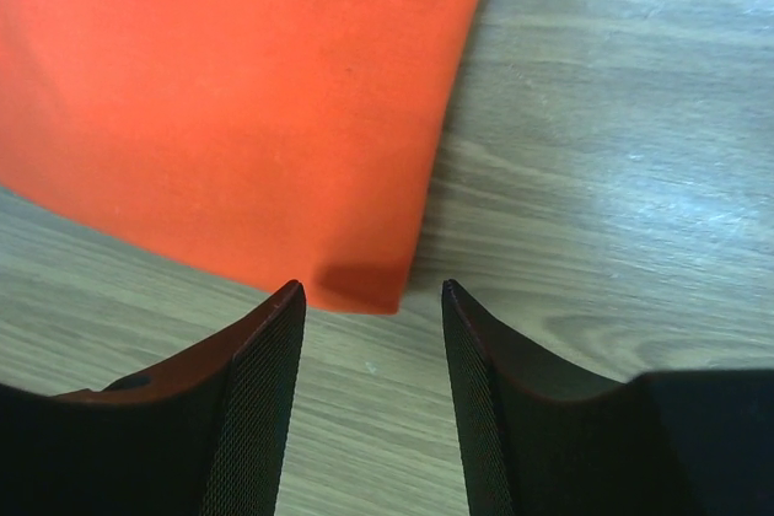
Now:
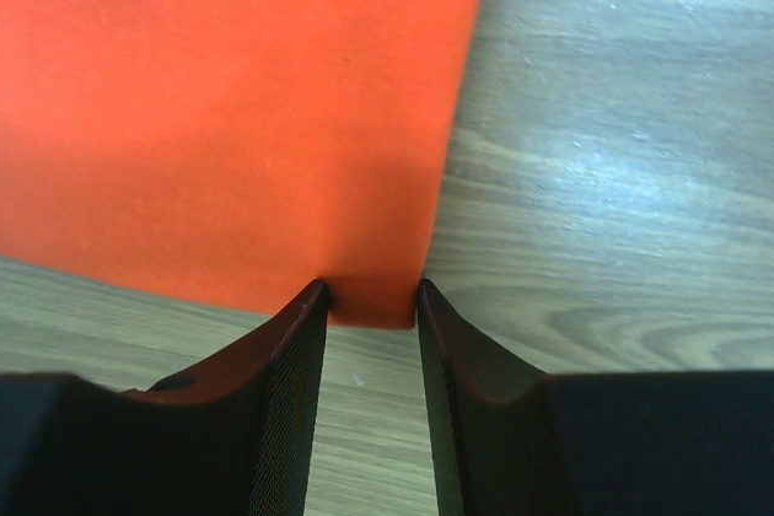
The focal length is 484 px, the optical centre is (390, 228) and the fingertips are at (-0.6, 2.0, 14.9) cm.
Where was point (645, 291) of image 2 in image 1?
[639, 304]
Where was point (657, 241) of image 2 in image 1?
[651, 256]
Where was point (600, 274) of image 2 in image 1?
[595, 284]
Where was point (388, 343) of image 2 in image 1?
[397, 334]
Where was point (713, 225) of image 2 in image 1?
[705, 244]
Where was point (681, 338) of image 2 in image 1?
[674, 351]
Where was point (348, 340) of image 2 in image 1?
[362, 329]
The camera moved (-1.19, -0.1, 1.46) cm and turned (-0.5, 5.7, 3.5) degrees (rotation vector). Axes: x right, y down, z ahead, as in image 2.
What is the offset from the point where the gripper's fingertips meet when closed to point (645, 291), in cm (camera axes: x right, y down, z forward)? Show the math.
Match in image 1: (639, 304)
Lens distortion: small
With the camera's turn undone = (639, 304) rotated by (0.5, -5.7, -3.5) degrees = (584, 283)
Parallax in x = 584 - 645 = -61 px
Pixels from centre = 584 - 390 = 194 px
Depth = (focal length × move right - pixels from centre × move ahead) / parallax = (484 × (-1.19) - 194 × 1.46) / (-61) = (-575.96 - 283.24) / (-61) = -859.2 / (-61) = 14.1 cm
Right of the camera = (x - centre x) × depth / focal length = (645 - 390) × 14.1 / 484 = 7.4 cm
Down from the camera = (y - centre y) × depth / focal length = (291 - 228) × 14.1 / 484 = 1.8 cm
From the fingertips = (right, down, depth) - fingertips = (7.4, 1.8, 14.1) - (-0.6, 2.0, 14.9) = (8.0, -0.2, -0.8) cm
Is that point where the fingertips would close? no
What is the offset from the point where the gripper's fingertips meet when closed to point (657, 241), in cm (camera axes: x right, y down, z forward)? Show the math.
Match in image 1: (651, 256)
Lens distortion: small
With the camera's turn undone = (651, 256) rotated by (0.5, -5.7, -3.5) degrees = (593, 237)
Parallax in x = 593 - 657 = -64 px
Pixels from centre = 593 - 390 = 203 px
Depth = (focal length × move right - pixels from centre × move ahead) / parallax = (484 × (-1.19) - 203 × 1.46) / (-64) = (-575.96 - 296.38) / (-64) = -872.34 / (-64) = 13.6 cm
Right of the camera = (x - centre x) × depth / focal length = (657 - 390) × 13.6 / 484 = 7.5 cm
Down from the camera = (y - centre y) × depth / focal length = (241 - 228) × 13.6 / 484 = 0.4 cm
From the fingertips = (right, down, depth) - fingertips = (7.5, 0.4, 13.6) - (-0.6, 2.0, 14.9) = (8.1, -1.6, -1.3) cm
Is that point where the fingertips would close? no
